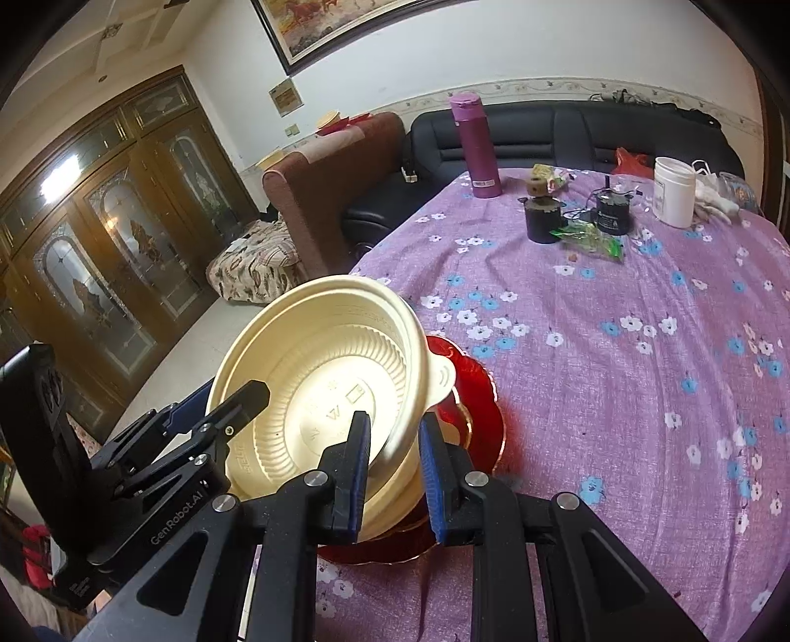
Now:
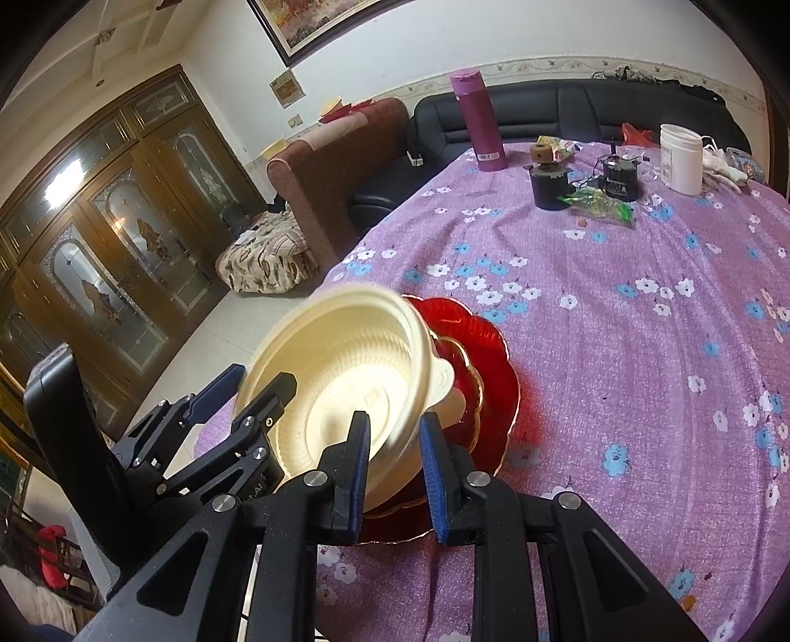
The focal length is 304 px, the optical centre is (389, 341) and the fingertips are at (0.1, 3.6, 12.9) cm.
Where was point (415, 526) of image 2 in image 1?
[408, 550]
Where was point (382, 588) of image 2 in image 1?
[378, 602]
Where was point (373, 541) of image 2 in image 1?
[369, 561]
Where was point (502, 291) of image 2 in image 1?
[492, 326]
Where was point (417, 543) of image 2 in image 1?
[409, 564]
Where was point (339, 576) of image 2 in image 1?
[338, 591]
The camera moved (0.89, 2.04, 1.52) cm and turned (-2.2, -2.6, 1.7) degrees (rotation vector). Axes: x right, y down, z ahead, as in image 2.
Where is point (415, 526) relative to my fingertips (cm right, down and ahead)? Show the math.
Same point in image 1: (408, 550)
Lens distortion: too large to triangulate
Estimated depth ~ 15.5 cm
Right of the camera ~ 1.5 cm
Down from the camera ~ 11.0 cm
Offset = (right, down, depth) - fingertips = (1.5, 11.0, 15.5) - (0.1, 3.6, 12.9) = (1.4, 7.4, 2.6) cm
Between the fingers? no
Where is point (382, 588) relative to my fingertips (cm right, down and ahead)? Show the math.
Same point in image 1: (378, 602)
Lens distortion: large, but it mostly cancels out here
Corrected for the turn = (378, 602) rotated by (2.2, 2.6, -1.7) degrees = (399, 582)
Shift in x = 399 - 382 = 17 px
Pixels from centre = 399 - 389 = 10 px
Depth = (focal length * move right - pixels from centre * move ahead) / shift = (304 * 0.89 - 10 * 1.52) / 17 = (270.56 - 15.2) / 17 = 255.36 / 17 = 15.0 cm
Right of the camera ~ -0.4 cm
Down from the camera ~ 16.2 cm
Offset = (right, down, depth) - fingertips = (-0.4, 16.2, 15.0) - (0.1, 3.6, 12.9) = (-0.5, 12.6, 2.1) cm
Between the fingers? no
